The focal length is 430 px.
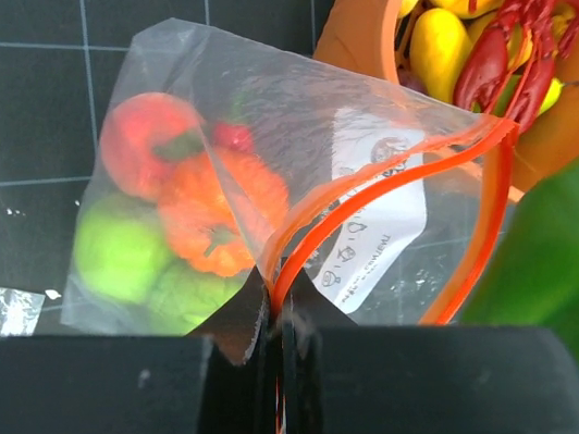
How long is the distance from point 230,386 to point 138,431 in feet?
0.054

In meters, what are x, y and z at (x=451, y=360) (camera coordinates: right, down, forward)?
(0.012, 0.011, 0.033)

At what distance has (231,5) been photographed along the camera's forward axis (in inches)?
15.47

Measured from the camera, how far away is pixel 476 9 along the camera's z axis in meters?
0.404

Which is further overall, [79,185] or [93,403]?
[79,185]

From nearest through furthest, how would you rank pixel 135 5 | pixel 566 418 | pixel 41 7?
pixel 566 418, pixel 41 7, pixel 135 5

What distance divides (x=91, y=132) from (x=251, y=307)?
31.9 centimetres

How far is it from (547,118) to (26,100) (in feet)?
1.639

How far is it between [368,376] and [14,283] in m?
0.396

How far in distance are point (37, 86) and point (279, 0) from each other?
23.1cm

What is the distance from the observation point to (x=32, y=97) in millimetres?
338

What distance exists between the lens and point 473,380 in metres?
0.032

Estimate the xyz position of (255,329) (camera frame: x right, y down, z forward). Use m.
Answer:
(-0.007, 0.022, 0.084)

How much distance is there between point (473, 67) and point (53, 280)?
1.376 feet

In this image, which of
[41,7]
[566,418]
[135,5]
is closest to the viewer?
[566,418]

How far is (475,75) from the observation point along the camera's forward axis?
1.287 feet

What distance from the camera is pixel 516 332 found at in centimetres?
3.5

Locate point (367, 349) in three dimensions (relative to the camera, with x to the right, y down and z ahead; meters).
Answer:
(0.006, 0.010, 0.034)

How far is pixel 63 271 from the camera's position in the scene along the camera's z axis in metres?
0.364

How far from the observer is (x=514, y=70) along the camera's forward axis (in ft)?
1.294

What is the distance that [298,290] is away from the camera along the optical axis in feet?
0.360

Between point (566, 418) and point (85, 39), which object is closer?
point (566, 418)
